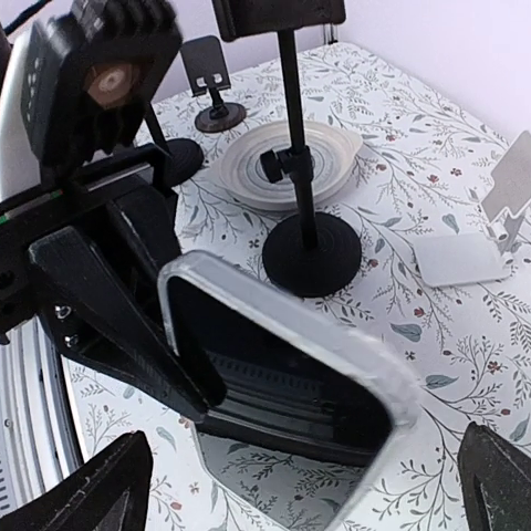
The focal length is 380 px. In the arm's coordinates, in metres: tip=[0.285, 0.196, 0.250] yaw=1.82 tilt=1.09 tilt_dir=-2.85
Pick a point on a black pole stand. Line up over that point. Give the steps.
Black pole stand: at (309, 249)
Spot straight below the gripper: (327, 491)
Gap right in the image ≈ -0.006 m
Gap up in the image ≈ 0.246 m
Image right, in the arm's axes = (cos(yaw), sin(yaw)) = (cos(1.82), sin(1.82)) = (-0.247, 0.969)
Image up, in the arm's axes = (-sin(yaw), cos(yaw)) = (-0.969, -0.247)
Move = gap right * image right + gap up * image up = -0.006 * (-0.247, 0.969) + 0.246 * (-0.969, -0.247) = (-0.237, -0.067) m
Goal = tip + move = (0.285, 0.196) + (-0.237, -0.067) = (0.048, 0.129) m
Distance to move = sqrt((-0.237)^2 + (-0.067)^2) = 0.246 m
Lined up before the move (within 0.02 m)? 0.246 >= 0.02, so no
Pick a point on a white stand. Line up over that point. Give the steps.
White stand: at (519, 176)
Spot straight below the gripper: (327, 491)
Gap right in the image ≈ 0.194 m
Gap up in the image ≈ 0.225 m
Image right, in the arm's axes = (cos(yaw), sin(yaw)) = (cos(1.82), sin(1.82)) = (-0.247, 0.969)
Image up, in the arm's axes = (-sin(yaw), cos(yaw)) = (-0.969, -0.247)
Move = gap right * image right + gap up * image up = 0.194 * (-0.247, 0.969) + 0.225 * (-0.969, -0.247) = (-0.266, 0.132) m
Goal = tip + move = (0.285, 0.196) + (-0.266, 0.132) = (0.019, 0.328) m
Distance to move = sqrt((-0.266)^2 + 0.132^2) = 0.297 m
Lined up before the move (within 0.02 m)? 0.297 >= 0.02, so no
